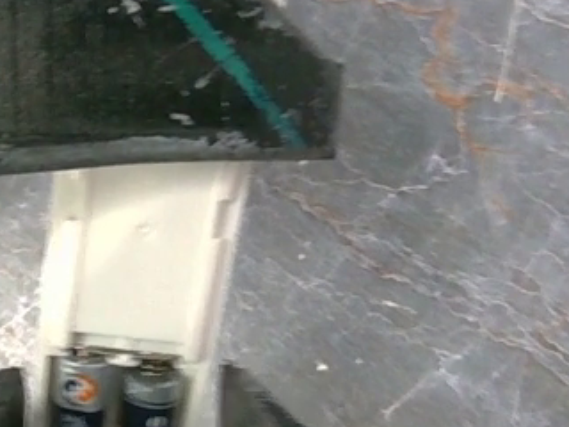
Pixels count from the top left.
farthest of the point at (173, 289) and the point at (445, 52): the point at (445, 52)
estimated depth of the point at (368, 244): 24 cm
measured depth of the point at (400, 237): 24 cm
the point at (130, 388) depth from viewpoint: 12 cm
the point at (251, 100)-the point at (354, 372) closer to camera: the point at (251, 100)
the point at (368, 244) distance from the point at (354, 372): 4 cm
